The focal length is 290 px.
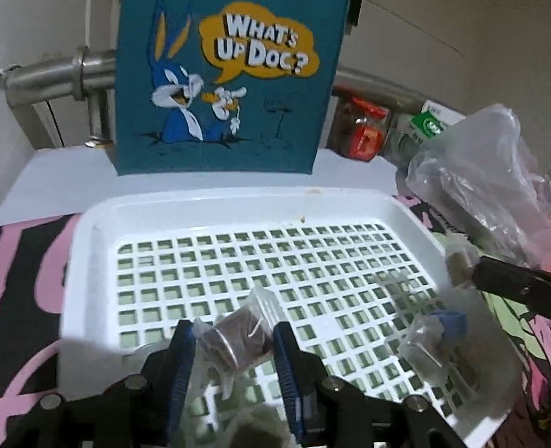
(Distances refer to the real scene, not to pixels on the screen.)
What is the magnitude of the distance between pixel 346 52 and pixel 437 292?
1667 mm

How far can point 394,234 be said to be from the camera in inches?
11.88

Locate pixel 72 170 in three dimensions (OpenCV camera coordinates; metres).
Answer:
(-0.248, -0.074, 0.289)

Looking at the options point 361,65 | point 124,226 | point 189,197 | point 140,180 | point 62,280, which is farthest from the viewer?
point 361,65

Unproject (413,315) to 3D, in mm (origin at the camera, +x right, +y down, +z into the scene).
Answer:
(117, 71, 212)

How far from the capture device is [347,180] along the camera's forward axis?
41.3 centimetres

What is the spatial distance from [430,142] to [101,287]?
0.502 meters

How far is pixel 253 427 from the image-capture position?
0.358ft

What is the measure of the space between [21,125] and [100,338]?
39.6 cm

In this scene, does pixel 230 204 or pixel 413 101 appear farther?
pixel 413 101

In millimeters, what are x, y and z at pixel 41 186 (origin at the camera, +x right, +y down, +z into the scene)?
(-272, -54, 255)

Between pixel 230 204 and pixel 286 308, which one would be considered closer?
pixel 286 308

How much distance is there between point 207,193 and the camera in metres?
0.234

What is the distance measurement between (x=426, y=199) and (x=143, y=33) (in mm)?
434

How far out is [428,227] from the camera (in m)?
0.355

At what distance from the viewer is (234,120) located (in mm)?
334

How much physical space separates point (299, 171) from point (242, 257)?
0.210m

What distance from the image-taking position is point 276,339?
107 mm

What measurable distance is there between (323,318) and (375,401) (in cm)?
12.0

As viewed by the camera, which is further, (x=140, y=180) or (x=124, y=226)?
(x=140, y=180)

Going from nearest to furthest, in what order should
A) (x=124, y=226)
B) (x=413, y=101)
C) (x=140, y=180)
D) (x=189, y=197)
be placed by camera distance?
1. (x=124, y=226)
2. (x=189, y=197)
3. (x=140, y=180)
4. (x=413, y=101)

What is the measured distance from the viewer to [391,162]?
0.533 m

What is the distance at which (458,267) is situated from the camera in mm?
167
